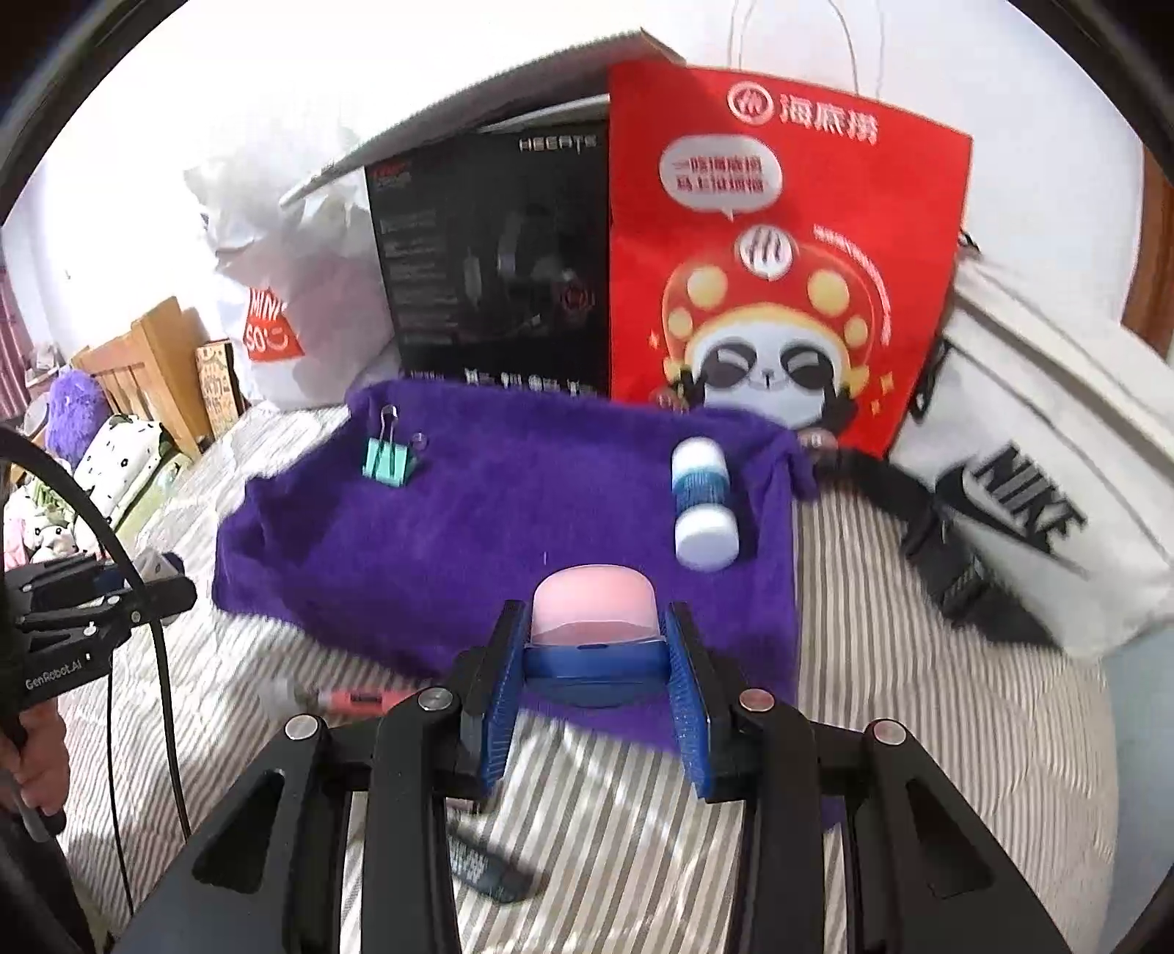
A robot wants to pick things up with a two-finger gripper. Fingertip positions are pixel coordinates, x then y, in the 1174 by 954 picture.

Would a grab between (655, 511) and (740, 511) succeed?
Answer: Yes

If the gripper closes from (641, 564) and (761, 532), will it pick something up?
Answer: No

